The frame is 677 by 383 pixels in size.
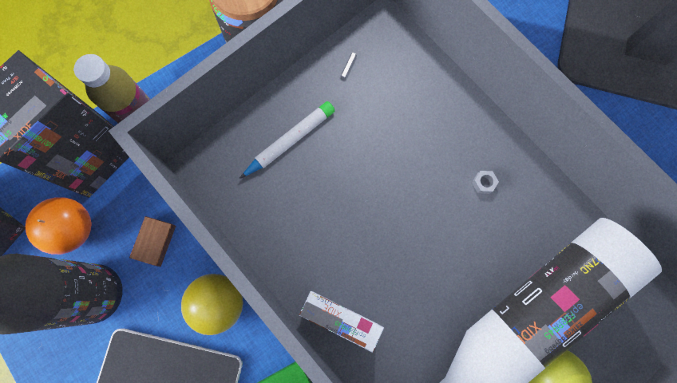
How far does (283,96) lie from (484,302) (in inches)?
14.11

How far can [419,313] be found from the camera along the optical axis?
563 mm

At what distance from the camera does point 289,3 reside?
51.5cm

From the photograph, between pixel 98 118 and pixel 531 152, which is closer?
pixel 98 118

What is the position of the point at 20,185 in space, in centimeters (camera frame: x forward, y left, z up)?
(58.8, 39.4, 0.7)

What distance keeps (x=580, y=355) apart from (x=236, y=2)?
1.829 feet

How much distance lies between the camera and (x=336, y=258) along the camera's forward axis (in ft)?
1.884

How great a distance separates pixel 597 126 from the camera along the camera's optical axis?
0.497 meters

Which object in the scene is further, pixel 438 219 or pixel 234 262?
pixel 438 219

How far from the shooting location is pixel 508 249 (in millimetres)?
581

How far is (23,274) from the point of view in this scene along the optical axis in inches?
15.80

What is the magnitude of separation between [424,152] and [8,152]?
44.4 cm

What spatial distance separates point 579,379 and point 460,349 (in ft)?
0.399

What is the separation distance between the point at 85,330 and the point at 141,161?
0.754ft

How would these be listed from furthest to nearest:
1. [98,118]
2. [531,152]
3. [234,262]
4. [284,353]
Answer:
[531,152] → [284,353] → [98,118] → [234,262]

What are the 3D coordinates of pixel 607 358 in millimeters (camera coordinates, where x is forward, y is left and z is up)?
(556, -315, -196)

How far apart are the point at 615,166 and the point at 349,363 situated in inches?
14.51

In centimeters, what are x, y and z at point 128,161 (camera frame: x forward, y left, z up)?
(59.7, 26.3, 3.8)

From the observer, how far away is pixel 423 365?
55.0 centimetres

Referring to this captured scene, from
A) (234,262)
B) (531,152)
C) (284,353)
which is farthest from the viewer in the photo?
(531,152)

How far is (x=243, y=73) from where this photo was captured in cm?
55.1

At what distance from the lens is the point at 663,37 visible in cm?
58.1
